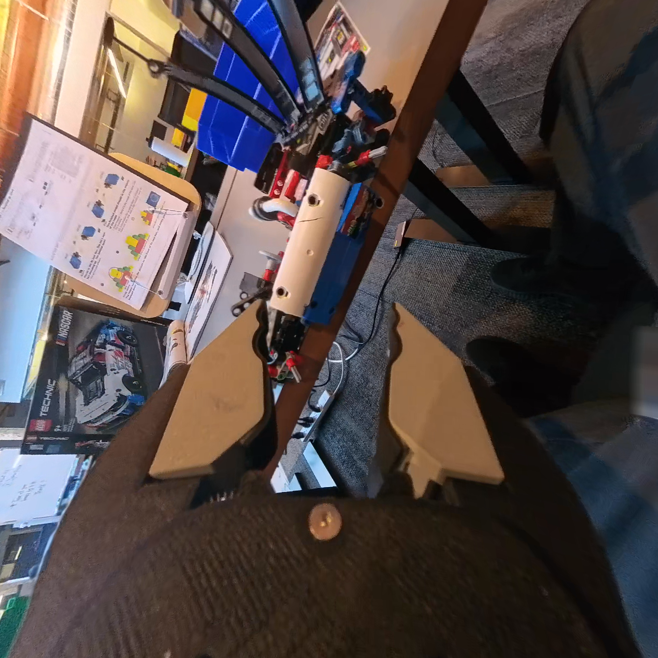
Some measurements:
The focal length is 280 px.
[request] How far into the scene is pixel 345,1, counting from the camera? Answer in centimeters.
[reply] 35.2 centimeters
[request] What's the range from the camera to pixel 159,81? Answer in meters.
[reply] 4.462 meters
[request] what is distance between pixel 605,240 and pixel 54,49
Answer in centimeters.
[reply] 724.4 centimeters
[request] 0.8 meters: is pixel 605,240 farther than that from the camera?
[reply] No
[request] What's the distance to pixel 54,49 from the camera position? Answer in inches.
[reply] 165.4 inches
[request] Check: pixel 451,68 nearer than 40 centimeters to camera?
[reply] Yes
